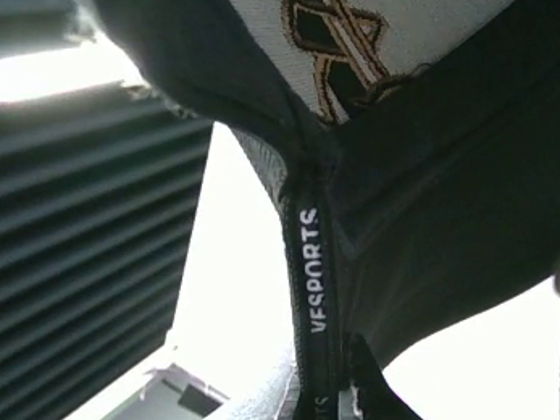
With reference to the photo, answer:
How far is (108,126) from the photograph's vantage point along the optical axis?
2.548 metres

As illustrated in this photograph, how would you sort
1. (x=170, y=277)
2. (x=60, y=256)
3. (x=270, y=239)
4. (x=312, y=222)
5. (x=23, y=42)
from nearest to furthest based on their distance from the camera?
(x=312, y=222) → (x=270, y=239) → (x=23, y=42) → (x=60, y=256) → (x=170, y=277)

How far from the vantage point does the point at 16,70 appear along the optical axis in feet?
6.599

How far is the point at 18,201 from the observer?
2.308 meters

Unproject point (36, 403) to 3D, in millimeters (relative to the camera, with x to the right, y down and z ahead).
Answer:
(-1063, 849, 2833)

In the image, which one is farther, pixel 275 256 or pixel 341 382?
pixel 275 256

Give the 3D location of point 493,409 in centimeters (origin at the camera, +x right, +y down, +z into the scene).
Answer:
(28.4, 26.6, 80.0)

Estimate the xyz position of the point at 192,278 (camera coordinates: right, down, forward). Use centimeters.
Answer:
(-13.6, 11.1, 102.4)

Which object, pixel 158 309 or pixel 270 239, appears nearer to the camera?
pixel 270 239

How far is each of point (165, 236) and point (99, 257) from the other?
0.403 meters

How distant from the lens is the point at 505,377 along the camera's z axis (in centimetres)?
77.5

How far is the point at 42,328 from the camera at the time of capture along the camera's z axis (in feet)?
8.635

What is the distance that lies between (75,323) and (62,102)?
1.063 metres

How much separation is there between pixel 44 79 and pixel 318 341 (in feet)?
7.124

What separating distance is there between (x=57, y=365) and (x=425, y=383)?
237.4 cm

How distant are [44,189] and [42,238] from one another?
17.6 centimetres

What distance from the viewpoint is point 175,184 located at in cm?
302.1

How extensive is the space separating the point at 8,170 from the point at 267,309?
1.539 metres

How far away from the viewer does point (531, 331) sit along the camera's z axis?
0.739m

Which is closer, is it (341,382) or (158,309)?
(341,382)

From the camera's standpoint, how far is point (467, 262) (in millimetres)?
158

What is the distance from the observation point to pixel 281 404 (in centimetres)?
9.7

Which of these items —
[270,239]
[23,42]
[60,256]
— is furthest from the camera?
[60,256]
